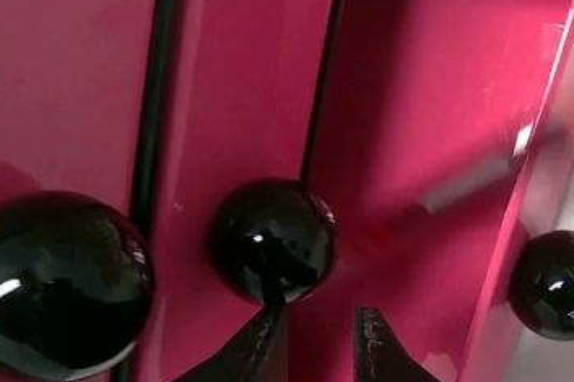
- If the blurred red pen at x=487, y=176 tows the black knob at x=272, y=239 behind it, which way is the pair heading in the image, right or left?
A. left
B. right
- B
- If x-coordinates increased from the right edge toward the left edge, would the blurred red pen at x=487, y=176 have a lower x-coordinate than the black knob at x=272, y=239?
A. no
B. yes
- B
